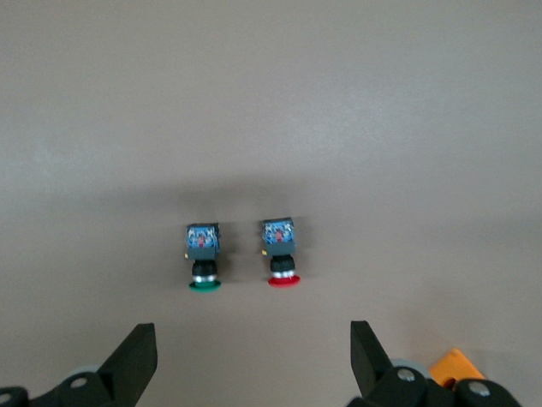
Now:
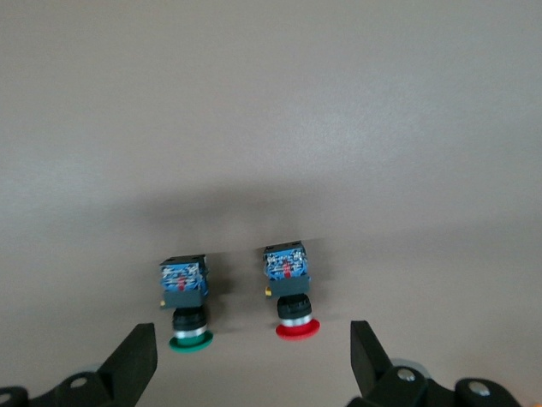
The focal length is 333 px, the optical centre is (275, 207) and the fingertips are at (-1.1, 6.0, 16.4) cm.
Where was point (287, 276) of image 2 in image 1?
[279, 241]
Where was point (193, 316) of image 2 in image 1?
[208, 266]
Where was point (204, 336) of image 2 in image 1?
[214, 282]
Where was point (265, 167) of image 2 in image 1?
[268, 161]
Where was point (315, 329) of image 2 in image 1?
[297, 282]
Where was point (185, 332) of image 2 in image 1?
[201, 277]
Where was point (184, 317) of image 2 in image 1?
[201, 266]
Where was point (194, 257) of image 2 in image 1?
[211, 224]
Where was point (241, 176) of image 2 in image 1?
[249, 167]
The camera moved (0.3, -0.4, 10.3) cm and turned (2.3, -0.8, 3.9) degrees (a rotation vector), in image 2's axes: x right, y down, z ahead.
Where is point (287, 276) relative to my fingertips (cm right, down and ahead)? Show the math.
In image 1: (279, 241)
Lens distortion: small
Without the rotation = (279, 241) rotated by (-2.3, 0.8, -3.9) degrees = (286, 254)
Parallax in y = 254 - 276 = -22 px
Pixels from centre = 254 - 207 = 47 px
Depth = (focal length × move down - pixels from centre × move ahead) / parallax = (333 × (-0.4) - 47 × 10.3) / (-22) = (-133.2 - 484.1) / (-22) = -617.3 / (-22) = 28.1 cm
Right of the camera = (x - centre x) × depth / focal length = (287 - 275) × 28.1 / 333 = 1.0 cm
Down from the camera = (y - centre y) × depth / focal length = (276 - 207) × 28.1 / 333 = 5.8 cm
Offset = (right, down, depth) - fingertips = (1.0, 5.8, 28.1) - (-1.1, 6.0, 16.4) = (2.1, -0.2, 11.7) cm
Is that point where the fingertips would close? no
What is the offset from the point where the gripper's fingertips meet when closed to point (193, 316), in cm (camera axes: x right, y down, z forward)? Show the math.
In image 1: (208, 266)
Lens distortion: small
Without the rotation = (208, 266) rotated by (-2.3, 0.8, -3.9) degrees = (217, 284)
Parallax in y = 284 - 316 = -32 px
Pixels from centre = 284 - 207 = 77 px
Depth = (focal length × move down - pixels from centre × move ahead) / parallax = (333 × (-0.4) - 77 × 10.3) / (-32) = (-133.2 - 793.1) / (-32) = -926.3 / (-32) = 28.9 cm
Right of the camera = (x - centre x) × depth / focal length = (193 - 275) × 28.9 / 333 = -7.1 cm
Down from the camera = (y - centre y) × depth / focal length = (316 - 207) × 28.9 / 333 = 9.5 cm
Offset = (right, down, depth) - fingertips = (-7.1, 9.5, 28.9) - (-1.1, 6.0, 16.4) = (-6.0, 3.5, 12.5) cm
Is that point where the fingertips would close? no
